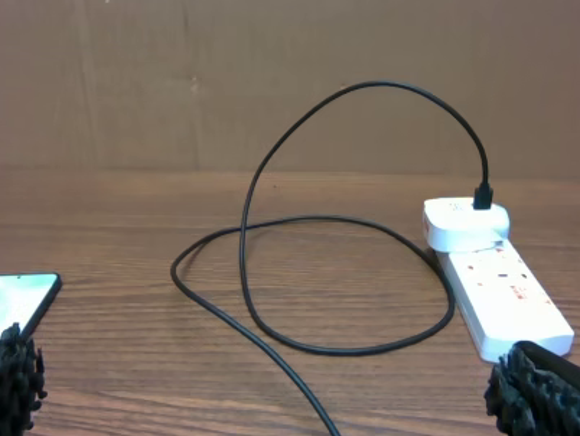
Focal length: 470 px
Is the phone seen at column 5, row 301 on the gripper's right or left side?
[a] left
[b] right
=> a
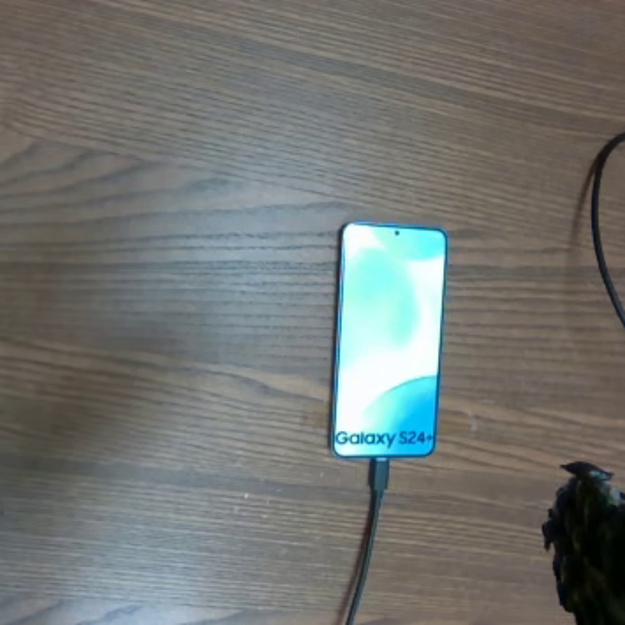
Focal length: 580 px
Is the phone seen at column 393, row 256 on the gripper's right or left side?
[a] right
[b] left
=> a
